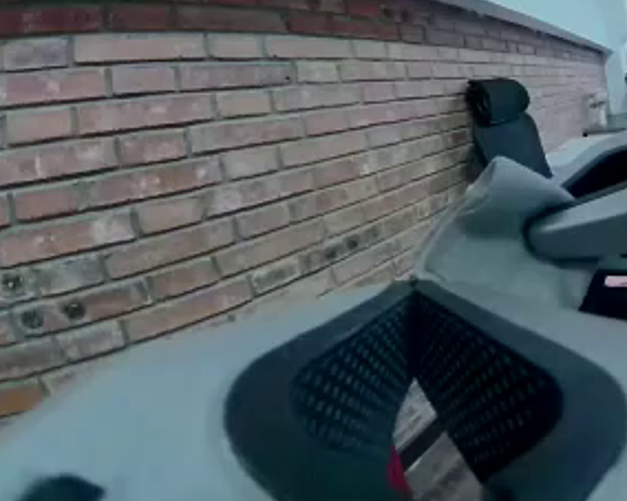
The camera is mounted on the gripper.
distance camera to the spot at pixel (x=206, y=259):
25.8 in
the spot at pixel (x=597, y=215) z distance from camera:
5.3 in
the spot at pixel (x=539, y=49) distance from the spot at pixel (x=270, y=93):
63.5 in
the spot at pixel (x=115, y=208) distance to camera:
22.0 in
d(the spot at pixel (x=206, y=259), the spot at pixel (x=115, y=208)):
7.2 in
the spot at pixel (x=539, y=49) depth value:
50.2 in
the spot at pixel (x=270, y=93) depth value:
25.4 in
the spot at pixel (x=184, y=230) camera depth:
24.6 in
